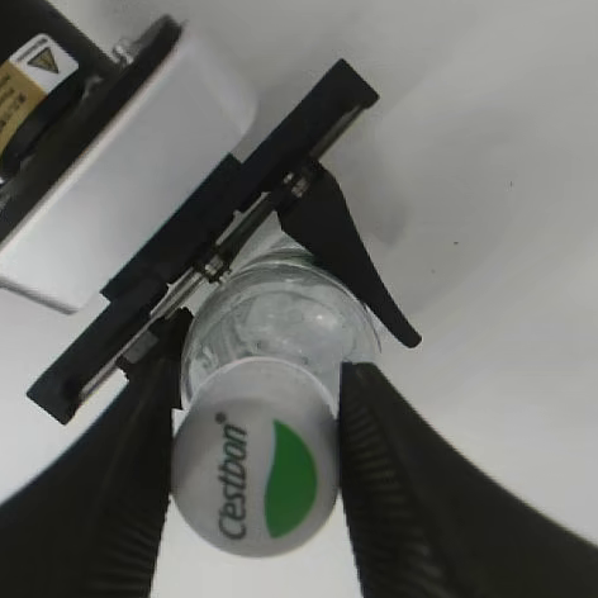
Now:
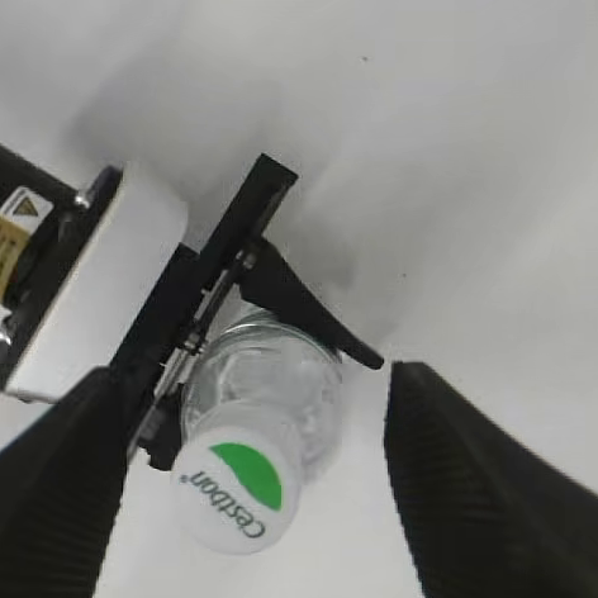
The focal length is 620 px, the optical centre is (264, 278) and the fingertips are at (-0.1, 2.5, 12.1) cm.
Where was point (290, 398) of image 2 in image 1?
[316, 362]
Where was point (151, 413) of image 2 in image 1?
[141, 335]
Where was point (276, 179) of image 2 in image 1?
[351, 95]
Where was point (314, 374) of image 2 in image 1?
[350, 337]
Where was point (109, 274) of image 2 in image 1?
[141, 163]
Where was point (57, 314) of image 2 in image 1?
[63, 196]
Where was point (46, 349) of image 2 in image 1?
[40, 234]
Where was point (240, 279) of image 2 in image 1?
[283, 207]
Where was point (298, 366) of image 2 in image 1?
[332, 324]
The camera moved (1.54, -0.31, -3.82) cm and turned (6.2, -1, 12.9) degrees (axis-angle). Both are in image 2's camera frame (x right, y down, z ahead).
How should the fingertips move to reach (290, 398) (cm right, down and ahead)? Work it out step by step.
In image 1: (316, 362)
Lens distortion: small
With the camera's turn undone = (316, 362) rotated by (-6.2, 1, -12.9) degrees = (353, 416)
Shift in x = 353 - 290 = 63 px
Pixels from centre = 353 - 264 = 89 px
Depth = (focal length * move right - pixels from centre * move ahead) / shift = (620 * 1.54 - 89 * (-3.82)) / 63 = (954.8 - (-339.98)) / 63 = 1294.78 / 63 = 20.6 cm
Right of the camera = (x - centre x) * depth / focal length = (290 - 264) * 20.6 / 620 = 0.9 cm
Down from the camera = (y - centre y) * depth / focal length = (398 - 278) * 20.6 / 620 = 4.0 cm
Offset = (right, down, depth) - fingertips = (0.9, 4.0, 20.6) - (-0.1, 2.5, 12.1) = (1.0, 1.5, 8.5) cm
Between the fingers? no
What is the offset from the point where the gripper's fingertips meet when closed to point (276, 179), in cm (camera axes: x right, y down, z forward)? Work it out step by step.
In image 1: (351, 95)
Lens distortion: small
With the camera's turn undone = (351, 95) rotated by (-6.2, 1, -12.9) degrees = (325, 150)
Shift in x = 325 - 276 = 49 px
Pixels from centre = 325 - 264 = 61 px
Depth = (focal length * move right - pixels from centre * move ahead) / shift = (620 * 1.54 - 61 * (-3.82)) / 49 = (954.8 - (-233.02)) / 49 = 1187.82 / 49 = 24.2 cm
Right of the camera = (x - centre x) * depth / focal length = (276 - 264) * 24.2 / 620 = 0.5 cm
Down from the camera = (y - centre y) * depth / focal length = (179 - 278) * 24.2 / 620 = -3.9 cm
Offset = (right, down, depth) - fingertips = (0.5, -3.9, 24.2) - (-0.1, 2.5, 12.1) = (0.6, -6.4, 12.1) cm
Between the fingers? no
